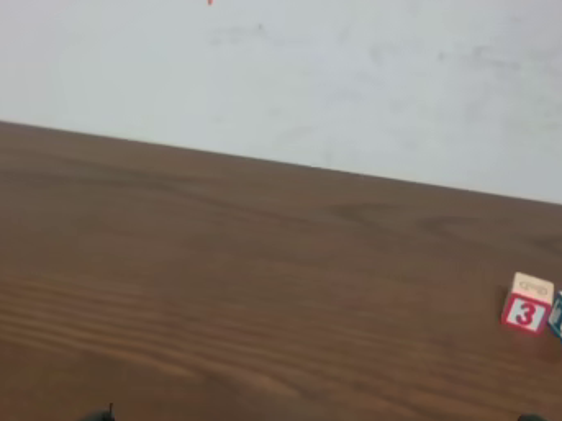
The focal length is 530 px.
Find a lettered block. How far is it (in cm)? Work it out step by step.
Location: (528, 307)
Edges: (521, 328), (537, 279)
Size in pixels = sqrt((537 - 521)**2 + (328 - 279)**2) = 52 px
Real size ~ 3.8 cm
Distance = focal length * real size / size in pixels = 530 * 3.8 / 52 = 38.7 cm
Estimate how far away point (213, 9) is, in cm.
53.8
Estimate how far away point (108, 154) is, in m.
0.586
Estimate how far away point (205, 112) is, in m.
0.597
